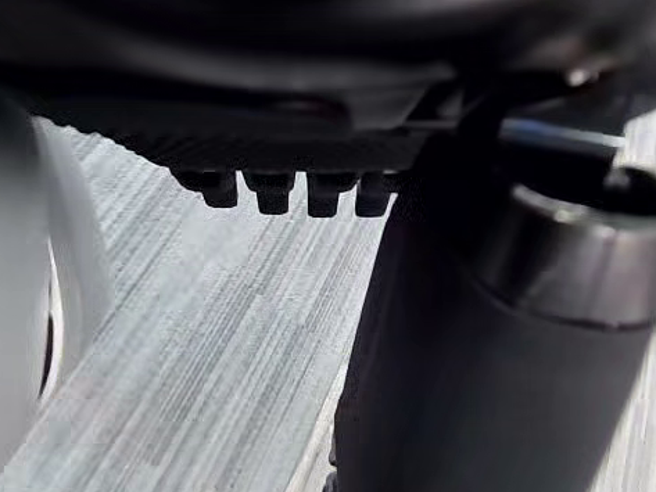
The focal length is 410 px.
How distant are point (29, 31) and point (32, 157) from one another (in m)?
0.10

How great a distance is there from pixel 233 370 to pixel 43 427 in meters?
0.24

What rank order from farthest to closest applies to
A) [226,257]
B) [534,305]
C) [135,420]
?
1. [226,257]
2. [135,420]
3. [534,305]

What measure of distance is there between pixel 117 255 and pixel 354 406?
0.54 meters

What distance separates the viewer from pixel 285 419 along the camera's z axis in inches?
25.13

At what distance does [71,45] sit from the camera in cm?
6.2

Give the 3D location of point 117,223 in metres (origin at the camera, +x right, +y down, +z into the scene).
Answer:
(-0.277, -0.029, 0.535)

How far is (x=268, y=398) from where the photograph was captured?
2.056 feet

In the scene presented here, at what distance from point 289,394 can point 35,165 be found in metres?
0.57

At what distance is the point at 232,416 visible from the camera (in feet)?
1.93

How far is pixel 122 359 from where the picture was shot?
51.4 cm

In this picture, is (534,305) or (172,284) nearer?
(534,305)

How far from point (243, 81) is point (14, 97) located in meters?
0.06

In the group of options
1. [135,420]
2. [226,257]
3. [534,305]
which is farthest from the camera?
[226,257]

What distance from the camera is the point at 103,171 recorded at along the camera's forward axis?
1.753 ft

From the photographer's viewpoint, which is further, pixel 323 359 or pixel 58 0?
pixel 323 359

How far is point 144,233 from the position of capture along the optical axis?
21.83 inches

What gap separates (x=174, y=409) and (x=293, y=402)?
190mm

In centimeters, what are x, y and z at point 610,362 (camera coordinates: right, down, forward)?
(2.9, 1.2, 4.3)

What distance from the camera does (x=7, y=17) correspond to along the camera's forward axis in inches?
2.39

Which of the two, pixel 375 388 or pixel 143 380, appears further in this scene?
pixel 143 380

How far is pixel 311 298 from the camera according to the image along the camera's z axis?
699 millimetres

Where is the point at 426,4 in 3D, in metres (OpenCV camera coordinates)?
(0.009, -0.022, 0.039)
